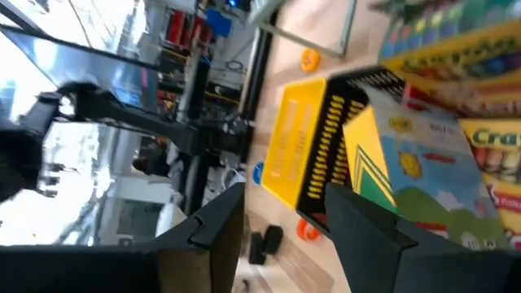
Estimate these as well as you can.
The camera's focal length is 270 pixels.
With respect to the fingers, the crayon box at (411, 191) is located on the right.
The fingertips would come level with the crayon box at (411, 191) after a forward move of 0.027 m.
